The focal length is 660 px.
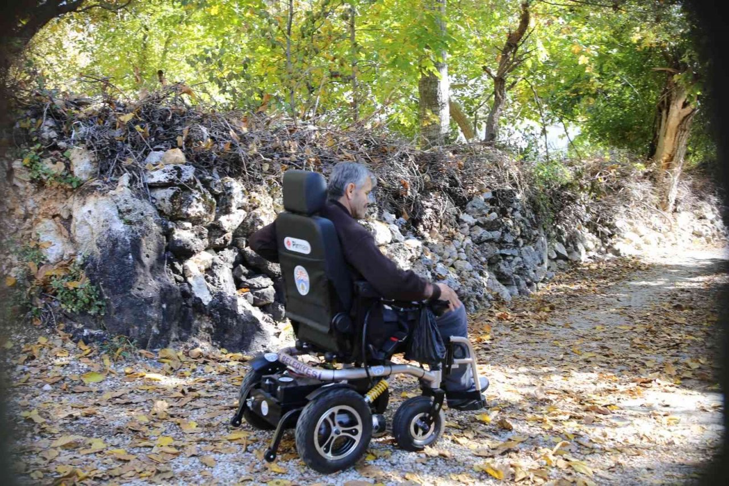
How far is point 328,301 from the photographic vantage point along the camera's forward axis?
12.4ft

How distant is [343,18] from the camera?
939cm

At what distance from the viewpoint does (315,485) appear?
352 centimetres

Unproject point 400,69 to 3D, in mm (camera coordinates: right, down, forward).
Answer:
(573, -2753, 10445)

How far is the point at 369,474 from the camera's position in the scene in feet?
12.2

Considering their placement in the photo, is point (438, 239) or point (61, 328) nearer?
point (61, 328)

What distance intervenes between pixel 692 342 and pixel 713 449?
6.09m

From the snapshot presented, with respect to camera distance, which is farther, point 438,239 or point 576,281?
point 576,281

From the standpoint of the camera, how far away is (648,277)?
40.2ft

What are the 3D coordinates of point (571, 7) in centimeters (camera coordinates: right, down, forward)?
(310, -353, 988)

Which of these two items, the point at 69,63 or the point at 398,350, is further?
the point at 69,63

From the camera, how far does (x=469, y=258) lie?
9.28 meters

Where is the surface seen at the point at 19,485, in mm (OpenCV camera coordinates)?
(-1046, 733, 1996)

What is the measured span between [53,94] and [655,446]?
19.2 ft

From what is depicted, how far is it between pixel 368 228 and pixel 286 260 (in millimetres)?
3573

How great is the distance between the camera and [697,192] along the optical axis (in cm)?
1770

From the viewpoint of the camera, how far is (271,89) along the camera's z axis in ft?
29.0

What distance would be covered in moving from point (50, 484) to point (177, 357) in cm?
234

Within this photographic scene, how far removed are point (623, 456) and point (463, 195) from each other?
20.6ft

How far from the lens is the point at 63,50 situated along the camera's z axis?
1272cm

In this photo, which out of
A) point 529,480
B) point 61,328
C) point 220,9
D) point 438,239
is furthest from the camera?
point 220,9

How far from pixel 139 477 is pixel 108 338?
2.23m

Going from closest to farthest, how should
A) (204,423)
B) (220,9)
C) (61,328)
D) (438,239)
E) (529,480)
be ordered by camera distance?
(529,480), (204,423), (61,328), (438,239), (220,9)
